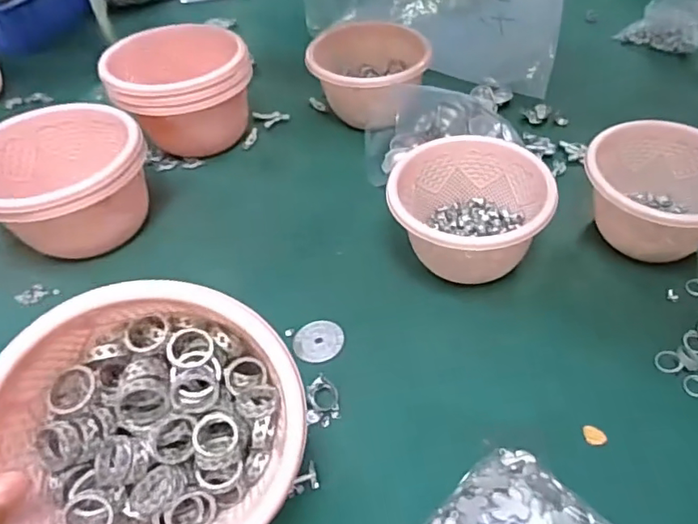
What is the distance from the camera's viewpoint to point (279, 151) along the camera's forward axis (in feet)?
2.258

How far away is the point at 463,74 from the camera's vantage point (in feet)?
2.499

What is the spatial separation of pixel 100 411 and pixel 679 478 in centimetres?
38.7

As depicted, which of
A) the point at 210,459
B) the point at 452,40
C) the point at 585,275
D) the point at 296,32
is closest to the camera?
the point at 210,459

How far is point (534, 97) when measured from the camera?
70.7 cm

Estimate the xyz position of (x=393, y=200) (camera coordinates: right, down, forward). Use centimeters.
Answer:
(4.2, -5.4, 47.9)

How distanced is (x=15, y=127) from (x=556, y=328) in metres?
0.544

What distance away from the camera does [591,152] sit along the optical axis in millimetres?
489

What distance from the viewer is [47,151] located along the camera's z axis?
612mm

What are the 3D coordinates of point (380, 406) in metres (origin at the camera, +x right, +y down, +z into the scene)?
(0.030, 0.119, 0.456)

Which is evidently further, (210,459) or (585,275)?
(585,275)

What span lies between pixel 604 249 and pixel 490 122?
0.638 feet

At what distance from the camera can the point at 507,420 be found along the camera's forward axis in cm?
44.0

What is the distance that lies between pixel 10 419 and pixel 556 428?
0.357 metres

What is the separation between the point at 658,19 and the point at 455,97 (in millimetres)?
429

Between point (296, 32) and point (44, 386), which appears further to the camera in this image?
point (296, 32)

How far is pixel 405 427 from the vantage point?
0.452m

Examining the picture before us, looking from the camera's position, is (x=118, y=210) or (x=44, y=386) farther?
(x=118, y=210)

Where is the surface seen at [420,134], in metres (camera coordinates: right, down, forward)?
(0.088, -0.152, 0.643)

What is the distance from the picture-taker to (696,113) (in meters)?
0.672

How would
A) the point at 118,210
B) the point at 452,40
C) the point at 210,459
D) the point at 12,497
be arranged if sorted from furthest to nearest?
the point at 452,40
the point at 118,210
the point at 210,459
the point at 12,497

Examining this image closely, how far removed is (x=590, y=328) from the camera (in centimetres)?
45.7

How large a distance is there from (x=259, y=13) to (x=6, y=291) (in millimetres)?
628
